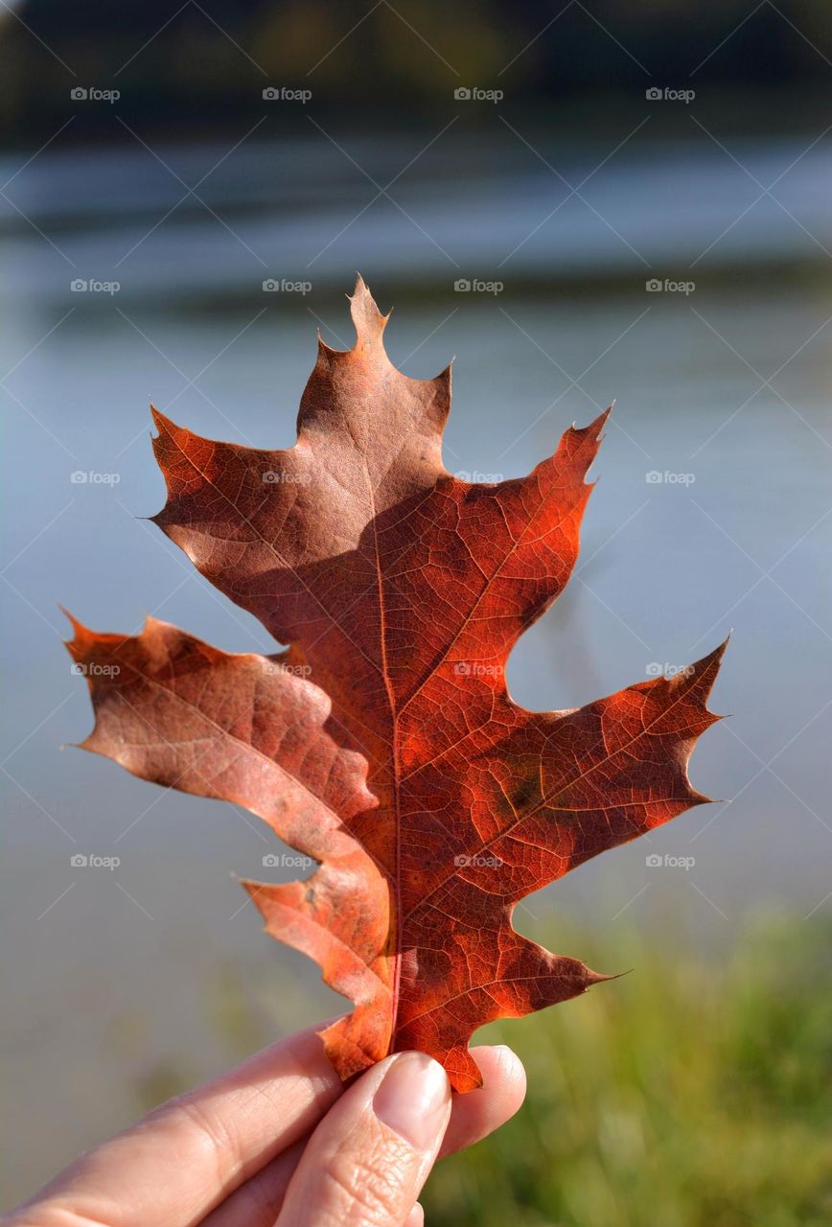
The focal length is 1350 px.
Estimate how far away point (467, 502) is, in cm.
20.2
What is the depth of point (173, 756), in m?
0.185
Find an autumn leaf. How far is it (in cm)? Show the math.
Position in the image: (395, 702)
Opposite edges: (322, 346), (475, 1082)
Size in the image = √((475 − 322)² + (1082 − 346)²) = 752 px
Actual size ≈ 11.3 cm
Depth = focal length × actual size ÷ size in the image = 1350 × 11.3 ÷ 752 = 20.3 cm
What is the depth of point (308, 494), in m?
0.200
